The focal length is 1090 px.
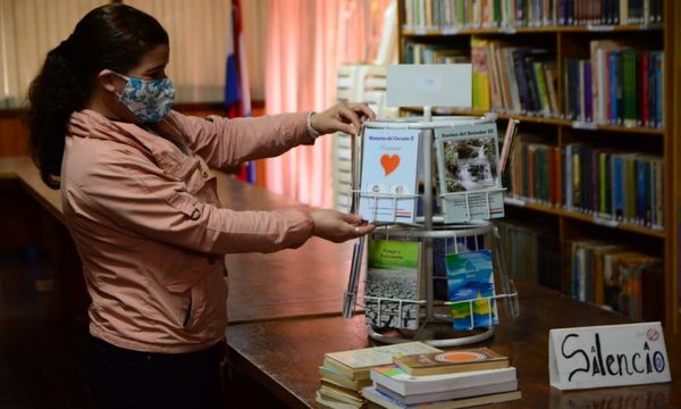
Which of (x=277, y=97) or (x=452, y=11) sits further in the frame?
(x=277, y=97)

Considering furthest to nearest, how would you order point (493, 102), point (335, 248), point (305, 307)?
point (493, 102) > point (335, 248) > point (305, 307)

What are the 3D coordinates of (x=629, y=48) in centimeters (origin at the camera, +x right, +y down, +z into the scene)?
(118, -64, 445)

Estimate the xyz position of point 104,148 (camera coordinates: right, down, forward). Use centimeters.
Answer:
(-43, -10, 201)

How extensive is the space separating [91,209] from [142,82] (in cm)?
26

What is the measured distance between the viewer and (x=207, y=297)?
212 cm

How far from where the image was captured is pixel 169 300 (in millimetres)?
2062

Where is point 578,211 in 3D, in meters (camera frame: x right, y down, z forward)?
(1.03, 0.03, 4.72)

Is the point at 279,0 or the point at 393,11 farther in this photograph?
the point at 279,0

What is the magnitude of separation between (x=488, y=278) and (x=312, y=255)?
131 centimetres

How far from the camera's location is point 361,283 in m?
2.93

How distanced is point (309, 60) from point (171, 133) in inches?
238

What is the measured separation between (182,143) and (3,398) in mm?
2687

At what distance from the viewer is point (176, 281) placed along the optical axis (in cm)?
207

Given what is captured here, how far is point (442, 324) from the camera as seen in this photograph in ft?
7.59

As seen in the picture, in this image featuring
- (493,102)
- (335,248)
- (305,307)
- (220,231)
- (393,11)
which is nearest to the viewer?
(220,231)

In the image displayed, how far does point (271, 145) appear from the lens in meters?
2.55

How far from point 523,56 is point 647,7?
98 cm

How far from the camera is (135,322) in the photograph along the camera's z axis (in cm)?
207

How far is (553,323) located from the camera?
2.42m

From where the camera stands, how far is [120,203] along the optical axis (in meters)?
1.99

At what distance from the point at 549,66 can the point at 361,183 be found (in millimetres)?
2864

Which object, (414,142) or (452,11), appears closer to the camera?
(414,142)
